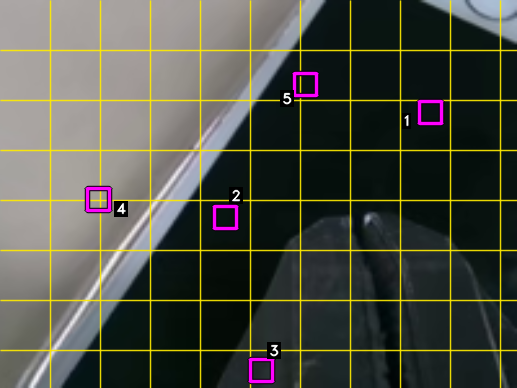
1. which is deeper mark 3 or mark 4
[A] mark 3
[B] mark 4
[B]
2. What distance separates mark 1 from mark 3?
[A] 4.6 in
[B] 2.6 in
[B]
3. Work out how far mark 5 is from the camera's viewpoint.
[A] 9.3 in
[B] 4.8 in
[B]
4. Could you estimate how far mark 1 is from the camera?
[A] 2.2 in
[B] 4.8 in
[B]
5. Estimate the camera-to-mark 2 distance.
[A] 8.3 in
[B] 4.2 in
[B]
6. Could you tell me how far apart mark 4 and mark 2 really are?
0.7 in
